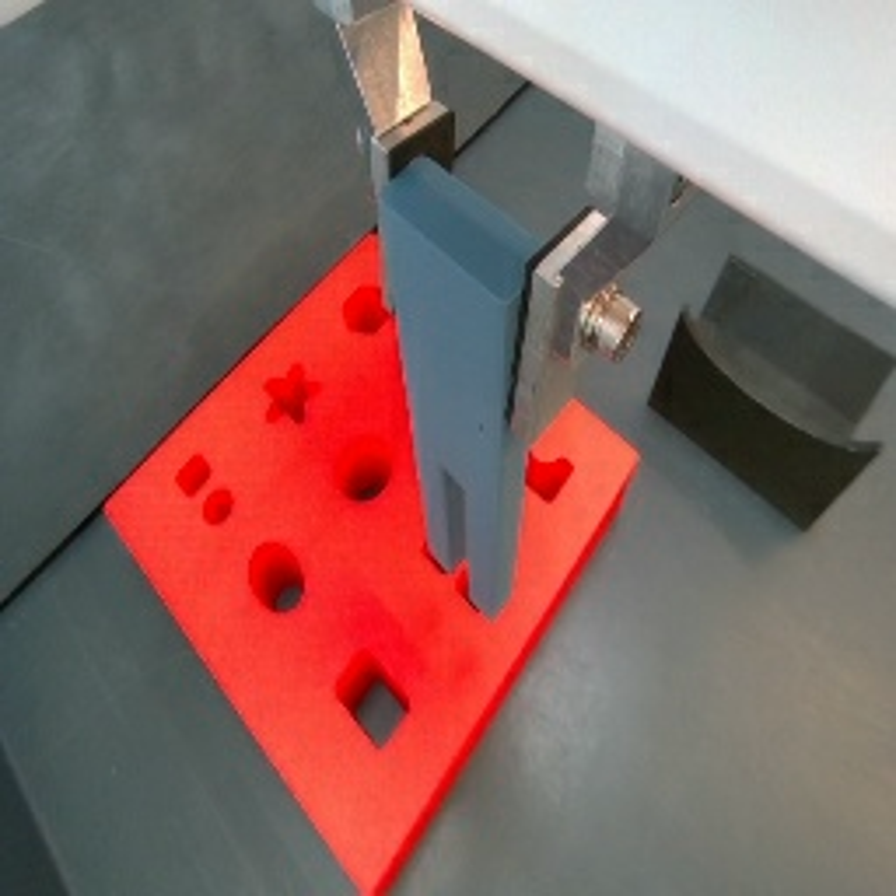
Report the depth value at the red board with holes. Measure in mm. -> 317
